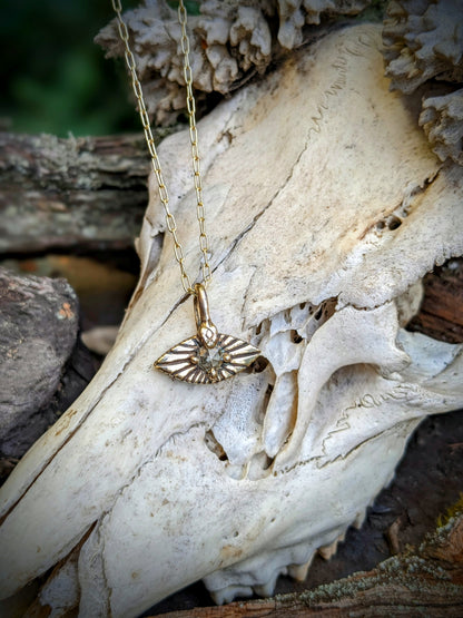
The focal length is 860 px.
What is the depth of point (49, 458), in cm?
15.1
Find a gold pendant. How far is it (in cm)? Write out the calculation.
Position in the image: (206, 351)
Endpoints: (154, 365), (249, 343)
Size in the image = √((249 − 154)² + (365 − 343)²) = 98 px
Physical size ≈ 1.8 cm
Depth = focal length × physical size ÷ size in the image = 860 × 1.8 ÷ 98 = 15.8 cm
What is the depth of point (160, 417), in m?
0.155
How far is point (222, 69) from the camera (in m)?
0.180
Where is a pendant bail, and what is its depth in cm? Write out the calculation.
Position in the image: (204, 317)
Endpoints: (197, 283), (209, 349)
Size in the image = √((209 − 197)² + (349 − 283)²) = 67 px
Physical size ≈ 1.2 cm
Depth = focal length × physical size ÷ size in the image = 860 × 1.2 ÷ 67 = 15.4 cm
